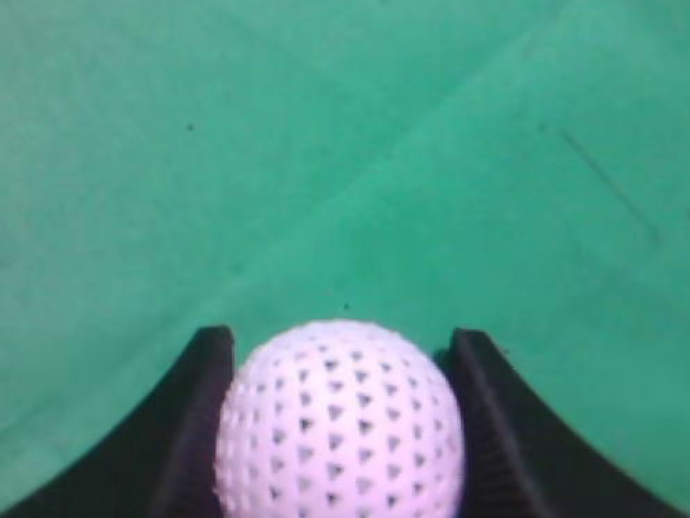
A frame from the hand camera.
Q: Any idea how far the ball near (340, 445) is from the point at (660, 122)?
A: The ball near (340, 445) and the point at (660, 122) are 76 millimetres apart.
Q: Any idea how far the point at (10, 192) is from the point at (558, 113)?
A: The point at (10, 192) and the point at (558, 113) are 95 millimetres apart.
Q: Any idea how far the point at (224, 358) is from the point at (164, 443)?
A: The point at (224, 358) and the point at (164, 443) are 24 millimetres apart.
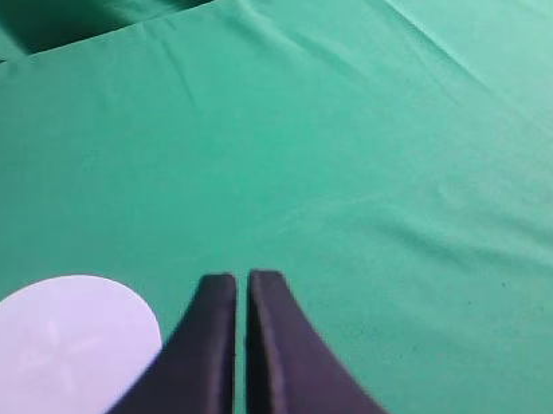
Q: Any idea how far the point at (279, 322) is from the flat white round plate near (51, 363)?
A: The point at (279, 322) and the flat white round plate near (51, 363) are 321 millimetres apart.
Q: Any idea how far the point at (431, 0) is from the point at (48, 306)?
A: The point at (431, 0) and the point at (48, 306) are 473 millimetres apart.
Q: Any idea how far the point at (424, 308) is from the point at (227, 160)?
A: The point at (424, 308) and the point at (227, 160) are 196 millimetres apart.
